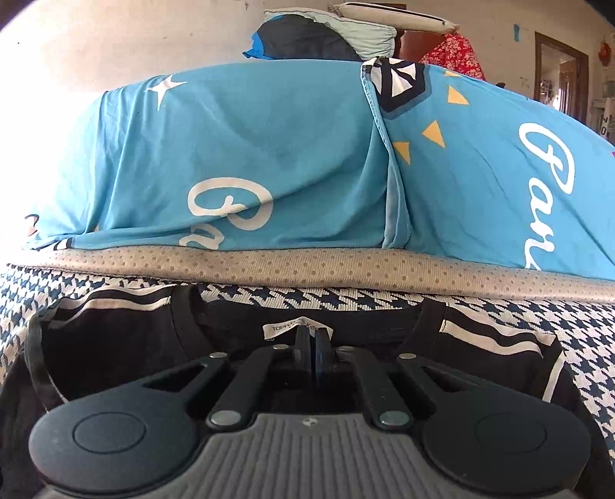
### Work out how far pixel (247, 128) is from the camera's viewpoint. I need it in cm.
Around 20.3 centimetres

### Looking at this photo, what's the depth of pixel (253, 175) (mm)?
Around 213 millimetres

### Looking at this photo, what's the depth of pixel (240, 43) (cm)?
Around 94.6 centimetres

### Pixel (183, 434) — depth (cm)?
Around 4.8 centimetres

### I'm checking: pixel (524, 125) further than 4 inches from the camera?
Yes

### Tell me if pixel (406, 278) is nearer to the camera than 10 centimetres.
No

